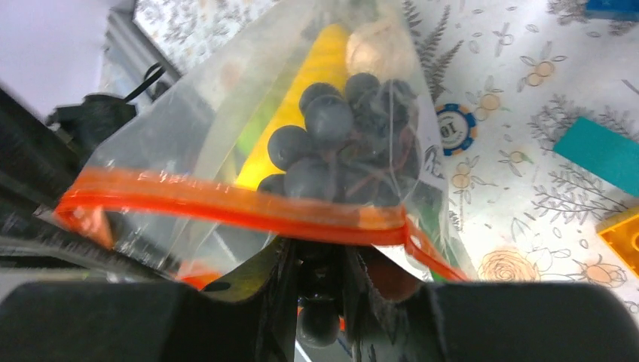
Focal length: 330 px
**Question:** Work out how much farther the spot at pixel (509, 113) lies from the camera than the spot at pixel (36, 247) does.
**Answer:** 12.1 centimetres

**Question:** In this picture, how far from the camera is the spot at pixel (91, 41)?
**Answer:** 58.9 centimetres

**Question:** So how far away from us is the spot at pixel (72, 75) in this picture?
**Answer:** 60.5 centimetres

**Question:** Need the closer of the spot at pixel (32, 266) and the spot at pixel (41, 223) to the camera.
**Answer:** The spot at pixel (41, 223)

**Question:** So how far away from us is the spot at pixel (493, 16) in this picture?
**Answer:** 22.1 centimetres

